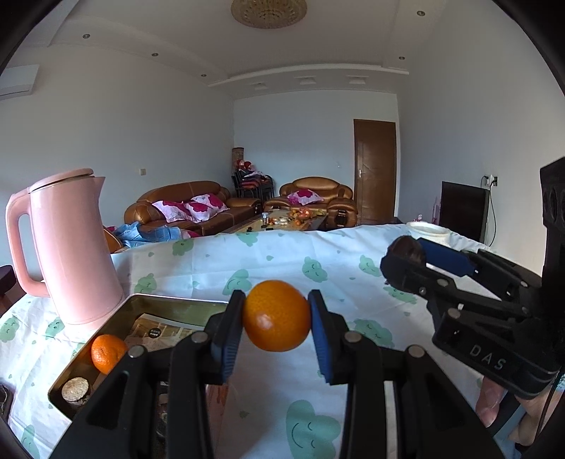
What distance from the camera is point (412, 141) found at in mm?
2857

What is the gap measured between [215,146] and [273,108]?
1.506 m

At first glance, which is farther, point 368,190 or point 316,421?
point 368,190

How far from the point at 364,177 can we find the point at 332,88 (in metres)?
1.981

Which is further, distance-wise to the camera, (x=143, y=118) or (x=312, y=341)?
(x=143, y=118)

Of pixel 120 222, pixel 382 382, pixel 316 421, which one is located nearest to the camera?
pixel 382 382

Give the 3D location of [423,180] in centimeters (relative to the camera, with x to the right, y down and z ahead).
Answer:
(220.2, -90.5, 258.5)

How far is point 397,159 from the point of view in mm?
3606

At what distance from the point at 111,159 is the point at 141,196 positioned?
68.4 cm

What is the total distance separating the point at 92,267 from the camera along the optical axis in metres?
0.224

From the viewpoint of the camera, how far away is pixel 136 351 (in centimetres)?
6.2

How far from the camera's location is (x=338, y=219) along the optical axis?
3221 mm

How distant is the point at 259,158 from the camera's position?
4.399m

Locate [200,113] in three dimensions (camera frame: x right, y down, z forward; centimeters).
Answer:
(-138.4, -234.6, 326.8)

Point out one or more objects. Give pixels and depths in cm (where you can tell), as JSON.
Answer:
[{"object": "pink kettle", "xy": [70, 247]}, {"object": "open metal tin", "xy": [170, 304], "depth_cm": 24.5}, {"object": "tablecloth", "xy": [283, 254], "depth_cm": 42.2}]

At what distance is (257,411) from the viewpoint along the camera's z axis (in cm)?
14.6

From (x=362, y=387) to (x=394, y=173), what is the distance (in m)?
4.573

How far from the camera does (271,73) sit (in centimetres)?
295.6
